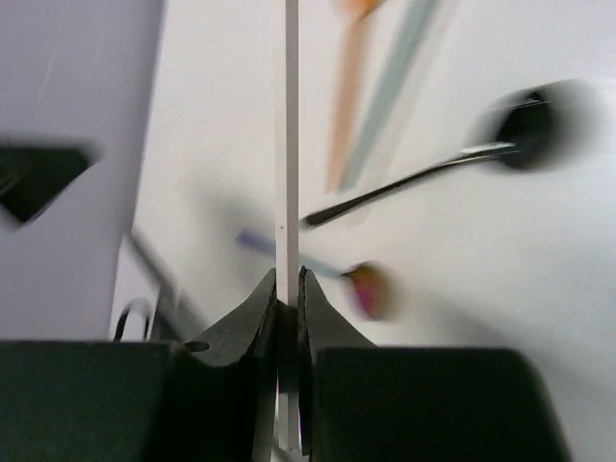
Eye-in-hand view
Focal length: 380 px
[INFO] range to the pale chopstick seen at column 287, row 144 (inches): 4.0
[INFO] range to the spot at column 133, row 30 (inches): 22.5
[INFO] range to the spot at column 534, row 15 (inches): 7.8
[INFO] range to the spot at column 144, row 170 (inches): 24.3
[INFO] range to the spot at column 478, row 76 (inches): 8.7
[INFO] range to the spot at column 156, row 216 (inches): 22.9
